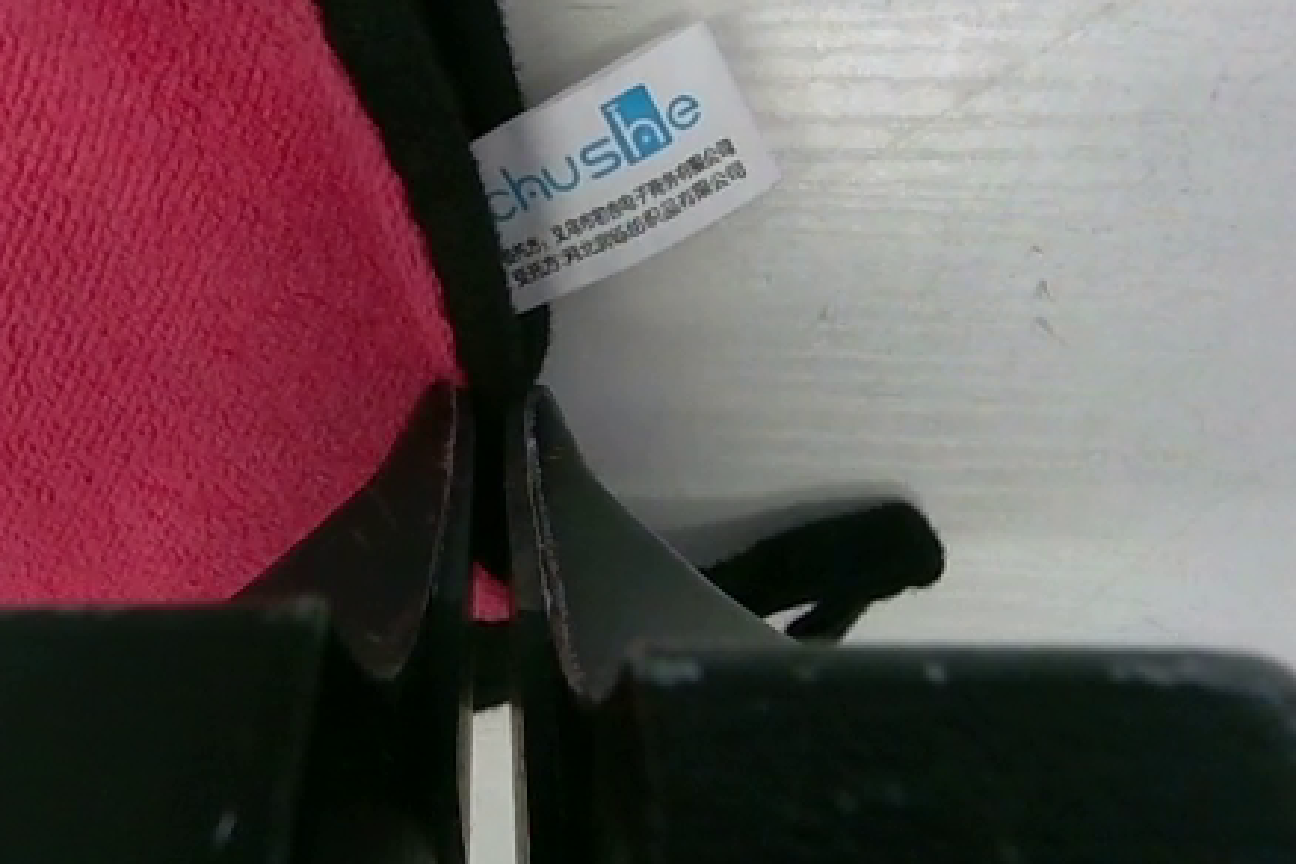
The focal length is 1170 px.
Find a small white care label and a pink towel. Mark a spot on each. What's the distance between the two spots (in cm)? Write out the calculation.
Small white care label: at (640, 152), depth ~ 13.0 cm
Pink towel: at (22, 63), depth ~ 13.2 cm
Gap across the image ~ 7.1 cm
Depth gap = 13.2 - 13.0 = 0.2 cm
Total distance = sqrt(gap across the image**2 + depth gap**2) = sqrt(7.1**2 + 0.2**2) = 7.1 cm
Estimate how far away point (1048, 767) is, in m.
0.031
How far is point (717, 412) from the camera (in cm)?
15.1
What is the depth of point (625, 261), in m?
0.135
